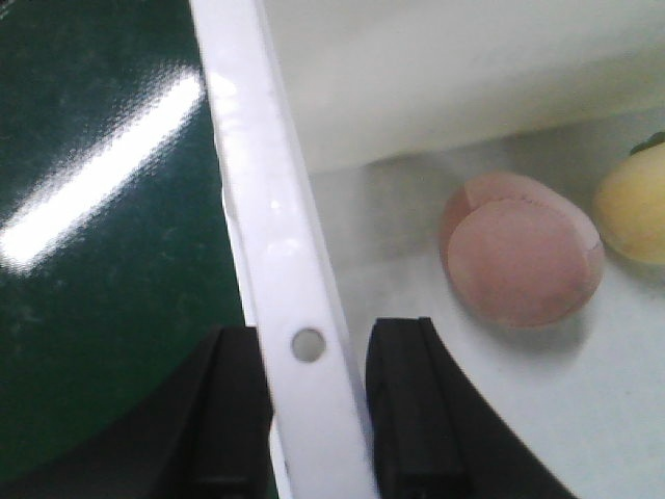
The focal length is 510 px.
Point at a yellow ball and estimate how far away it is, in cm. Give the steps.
Position in the image: (629, 203)
Edges: (629, 158), (629, 257)
Size in the image = 257 - 158 = 99 px
Actual size ≈ 5.7 cm
Distance = focal length · actual size / size in the image = 510 · 5.7 / 99 = 29.4 cm
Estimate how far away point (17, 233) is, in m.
0.338
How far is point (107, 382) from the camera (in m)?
0.308
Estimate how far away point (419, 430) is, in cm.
7.6
